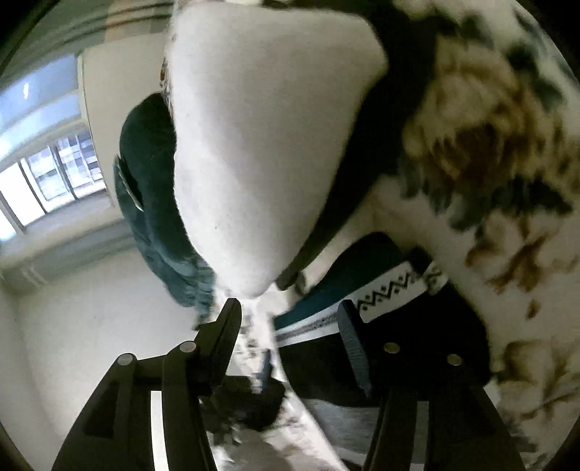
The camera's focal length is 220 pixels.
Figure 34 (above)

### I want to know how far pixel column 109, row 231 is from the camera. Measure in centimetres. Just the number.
140.9

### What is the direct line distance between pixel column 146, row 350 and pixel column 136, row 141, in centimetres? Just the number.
170.7

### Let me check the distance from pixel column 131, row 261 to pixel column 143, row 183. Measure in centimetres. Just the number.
169.3

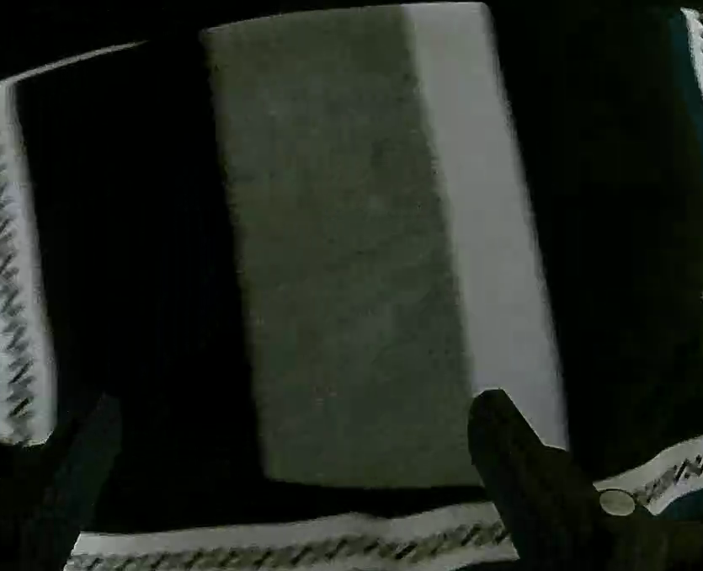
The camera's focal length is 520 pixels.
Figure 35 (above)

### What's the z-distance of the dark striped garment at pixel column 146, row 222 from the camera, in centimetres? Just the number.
16.1

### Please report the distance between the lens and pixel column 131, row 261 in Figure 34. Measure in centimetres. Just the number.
169.0

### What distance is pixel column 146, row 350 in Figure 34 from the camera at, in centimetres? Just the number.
141.5

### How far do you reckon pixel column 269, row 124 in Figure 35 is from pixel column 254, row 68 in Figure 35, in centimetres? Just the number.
2.1

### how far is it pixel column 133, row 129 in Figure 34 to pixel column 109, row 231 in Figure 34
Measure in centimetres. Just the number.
141.7

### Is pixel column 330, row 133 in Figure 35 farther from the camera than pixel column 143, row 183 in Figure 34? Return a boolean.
False

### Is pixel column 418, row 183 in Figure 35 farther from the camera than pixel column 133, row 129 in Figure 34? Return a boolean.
False

